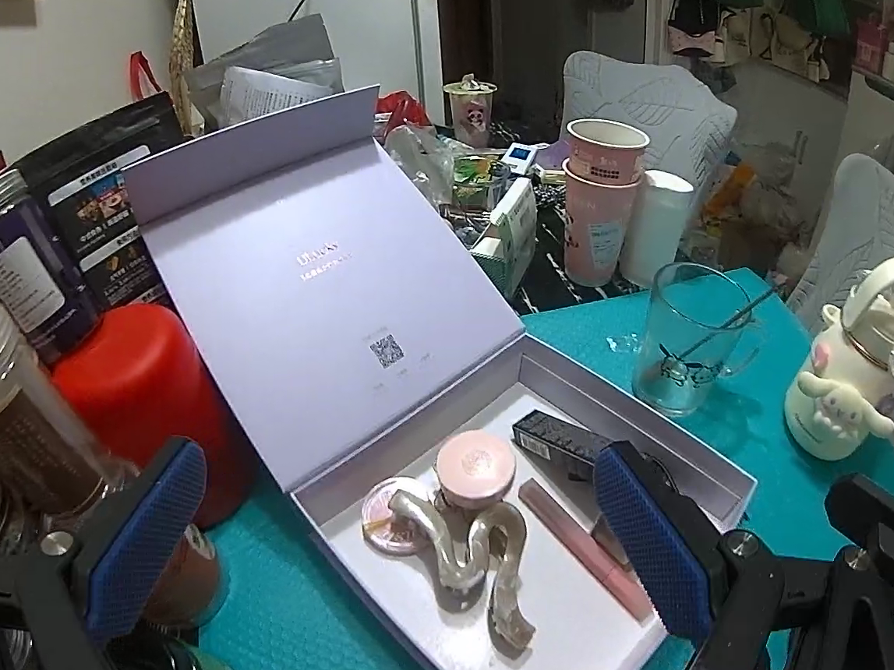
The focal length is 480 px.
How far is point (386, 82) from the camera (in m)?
0.960
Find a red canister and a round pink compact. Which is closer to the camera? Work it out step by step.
Red canister: pixel (139, 386), depth ≈ 24.2 cm
Round pink compact: pixel (473, 463), depth ≈ 28.4 cm
Compare the depths: 24.2 < 28.4
Closer: red canister
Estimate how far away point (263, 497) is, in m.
0.337
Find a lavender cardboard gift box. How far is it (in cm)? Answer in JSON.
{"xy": [348, 326], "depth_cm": 33.4}
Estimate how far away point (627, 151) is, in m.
0.403
